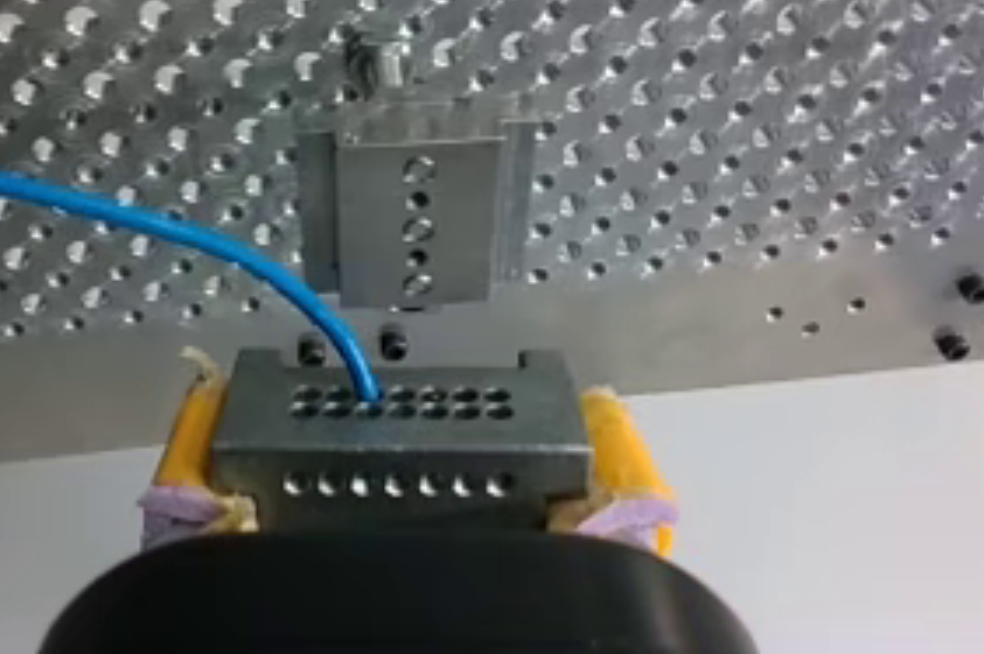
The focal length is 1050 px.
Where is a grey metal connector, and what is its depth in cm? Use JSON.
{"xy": [397, 431], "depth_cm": 11.6}
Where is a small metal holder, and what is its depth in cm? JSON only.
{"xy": [407, 222], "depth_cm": 19.9}
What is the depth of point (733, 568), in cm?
84.5
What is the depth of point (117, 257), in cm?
34.4
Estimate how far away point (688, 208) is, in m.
0.351
